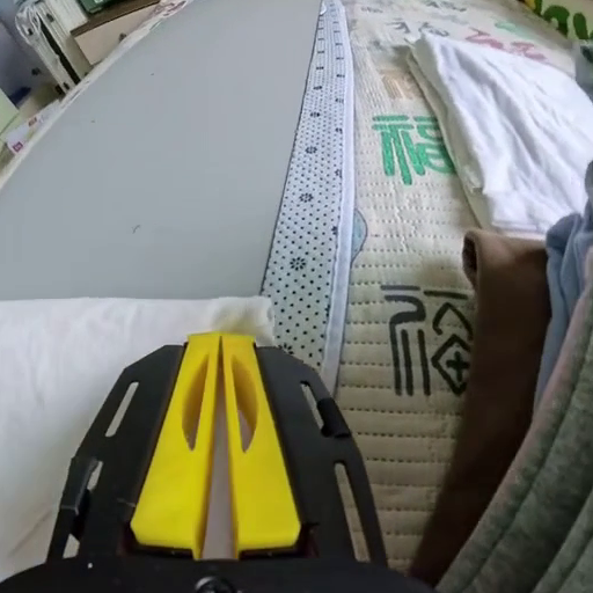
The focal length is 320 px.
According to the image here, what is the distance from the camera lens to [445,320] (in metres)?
0.242

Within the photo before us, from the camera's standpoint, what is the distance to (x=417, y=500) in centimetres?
18.3

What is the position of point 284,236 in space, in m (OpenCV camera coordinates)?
(-0.010, -0.052, 0.284)

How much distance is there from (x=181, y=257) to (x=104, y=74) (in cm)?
73.1

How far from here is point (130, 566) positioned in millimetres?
37

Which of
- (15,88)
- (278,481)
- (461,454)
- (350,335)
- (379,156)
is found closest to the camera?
(278,481)

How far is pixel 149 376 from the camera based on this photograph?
87mm

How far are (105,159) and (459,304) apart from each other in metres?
0.458

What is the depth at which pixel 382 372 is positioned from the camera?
0.226m

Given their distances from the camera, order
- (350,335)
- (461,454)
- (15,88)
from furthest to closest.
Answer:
(15,88), (350,335), (461,454)

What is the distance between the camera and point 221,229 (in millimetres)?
291

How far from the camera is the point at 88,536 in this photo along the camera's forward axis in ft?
0.140

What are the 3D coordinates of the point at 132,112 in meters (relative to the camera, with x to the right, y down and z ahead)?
(-0.251, -0.316, 0.454)

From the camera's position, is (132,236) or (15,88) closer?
(132,236)

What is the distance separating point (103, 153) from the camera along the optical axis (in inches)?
15.71

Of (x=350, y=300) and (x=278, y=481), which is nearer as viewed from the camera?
(x=278, y=481)

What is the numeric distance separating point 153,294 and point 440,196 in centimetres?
28.3

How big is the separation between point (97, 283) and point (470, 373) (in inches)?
12.61

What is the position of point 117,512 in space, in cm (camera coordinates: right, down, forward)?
(-3.5, 4.4, 4.9)

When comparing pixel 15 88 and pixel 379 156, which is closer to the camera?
pixel 379 156

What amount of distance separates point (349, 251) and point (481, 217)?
130mm

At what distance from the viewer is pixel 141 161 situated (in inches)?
14.46

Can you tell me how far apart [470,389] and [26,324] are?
339mm
